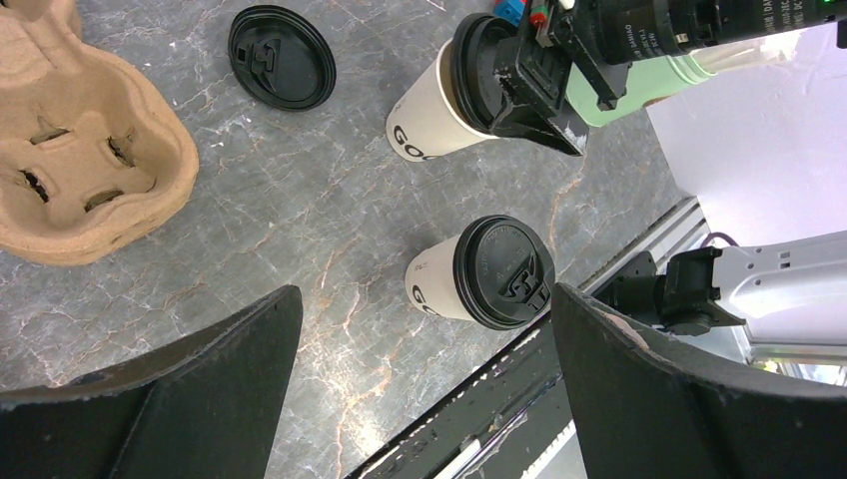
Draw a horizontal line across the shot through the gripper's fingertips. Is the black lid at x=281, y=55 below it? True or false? false
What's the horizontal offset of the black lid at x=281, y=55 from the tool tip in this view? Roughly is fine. 13 centimetres left
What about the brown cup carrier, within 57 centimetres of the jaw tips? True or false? true
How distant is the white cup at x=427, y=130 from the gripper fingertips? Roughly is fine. around 25 centimetres
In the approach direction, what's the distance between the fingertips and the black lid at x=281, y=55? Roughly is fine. around 28 centimetres
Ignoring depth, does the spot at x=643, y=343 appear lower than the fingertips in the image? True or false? true
